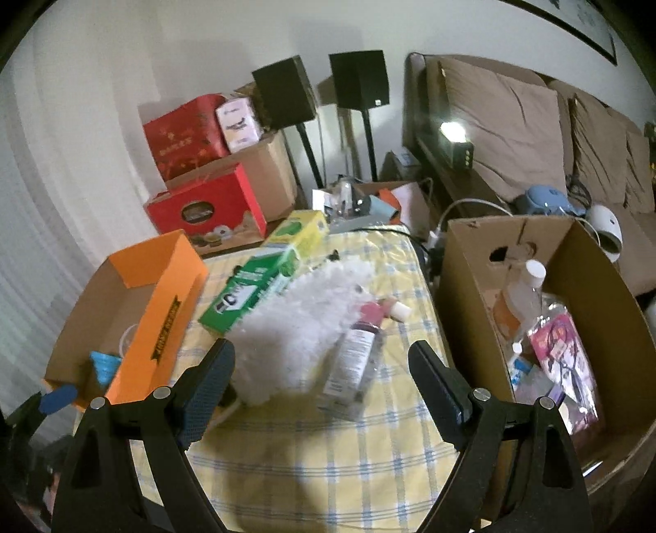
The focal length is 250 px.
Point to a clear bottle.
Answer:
(525, 295)

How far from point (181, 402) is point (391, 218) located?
683 mm

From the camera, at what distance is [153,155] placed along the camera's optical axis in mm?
582

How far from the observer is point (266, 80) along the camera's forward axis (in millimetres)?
571

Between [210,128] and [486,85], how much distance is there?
0.91 m

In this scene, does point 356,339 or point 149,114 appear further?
point 149,114

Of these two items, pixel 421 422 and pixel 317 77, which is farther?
pixel 317 77

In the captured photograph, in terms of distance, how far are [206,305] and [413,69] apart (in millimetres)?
1068

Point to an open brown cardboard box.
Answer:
(472, 263)

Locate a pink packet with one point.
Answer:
(562, 353)

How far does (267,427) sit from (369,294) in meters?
0.18

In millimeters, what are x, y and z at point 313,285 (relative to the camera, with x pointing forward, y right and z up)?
(268, -10, -14)

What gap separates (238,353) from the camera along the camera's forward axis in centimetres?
22.2

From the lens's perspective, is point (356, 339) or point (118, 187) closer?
point (356, 339)

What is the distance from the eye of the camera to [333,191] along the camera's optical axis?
2.456 ft

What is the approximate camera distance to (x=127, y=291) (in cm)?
42.3

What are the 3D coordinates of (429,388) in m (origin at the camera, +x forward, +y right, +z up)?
(0.082, 0.040, -0.044)

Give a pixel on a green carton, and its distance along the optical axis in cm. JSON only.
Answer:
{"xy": [263, 283], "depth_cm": 29.6}

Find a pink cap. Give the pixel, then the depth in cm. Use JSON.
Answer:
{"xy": [371, 313], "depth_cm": 25.5}

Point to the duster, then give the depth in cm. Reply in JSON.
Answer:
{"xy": [304, 328], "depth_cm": 23.7}

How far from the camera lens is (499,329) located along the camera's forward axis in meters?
0.26

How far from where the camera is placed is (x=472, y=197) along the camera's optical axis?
1.468 ft

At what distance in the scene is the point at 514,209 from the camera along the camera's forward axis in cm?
63.0
